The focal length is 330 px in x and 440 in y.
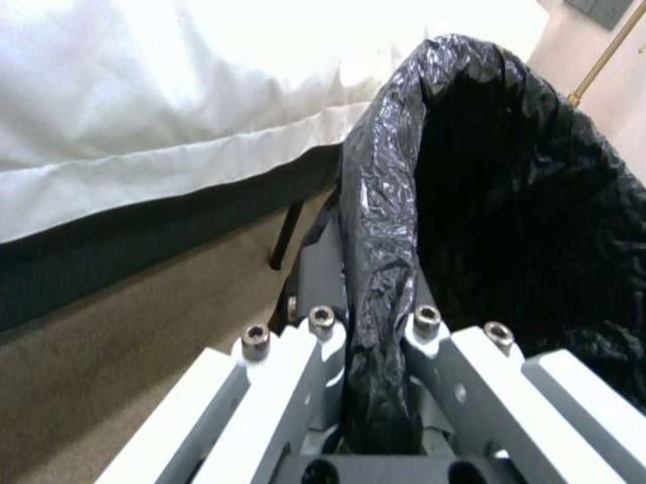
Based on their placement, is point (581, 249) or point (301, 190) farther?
point (301, 190)

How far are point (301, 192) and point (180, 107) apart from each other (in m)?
0.347

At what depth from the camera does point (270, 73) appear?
0.250 metres

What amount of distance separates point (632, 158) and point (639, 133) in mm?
61

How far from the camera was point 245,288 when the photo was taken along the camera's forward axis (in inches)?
26.44

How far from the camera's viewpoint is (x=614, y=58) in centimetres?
108.0

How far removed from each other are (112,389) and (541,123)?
544 millimetres

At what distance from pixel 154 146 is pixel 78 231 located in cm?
10.0

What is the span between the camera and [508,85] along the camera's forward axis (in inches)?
6.43

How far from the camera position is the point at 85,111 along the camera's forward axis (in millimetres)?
168

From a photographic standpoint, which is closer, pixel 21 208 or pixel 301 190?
pixel 21 208

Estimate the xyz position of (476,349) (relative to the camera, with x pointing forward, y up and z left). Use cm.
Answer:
(7.9, -2.0, -3.7)

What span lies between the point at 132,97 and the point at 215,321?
0.457 meters

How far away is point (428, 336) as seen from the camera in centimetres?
9.0

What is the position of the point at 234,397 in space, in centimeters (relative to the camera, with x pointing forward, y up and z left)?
(7.9, -2.9, 2.1)

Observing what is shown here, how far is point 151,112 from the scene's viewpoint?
196 millimetres

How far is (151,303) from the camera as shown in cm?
55.8

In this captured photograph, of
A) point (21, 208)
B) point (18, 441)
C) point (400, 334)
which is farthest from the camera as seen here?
point (18, 441)

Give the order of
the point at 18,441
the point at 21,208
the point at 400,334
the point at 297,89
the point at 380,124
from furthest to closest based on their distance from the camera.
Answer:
the point at 18,441 > the point at 297,89 > the point at 21,208 > the point at 380,124 > the point at 400,334

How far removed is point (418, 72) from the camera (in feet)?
0.428

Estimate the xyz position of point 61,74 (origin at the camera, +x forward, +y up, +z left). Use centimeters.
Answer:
(14.9, 5.7, 11.8)

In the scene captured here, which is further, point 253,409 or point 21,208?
point 21,208

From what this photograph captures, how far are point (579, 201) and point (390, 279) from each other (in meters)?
0.174
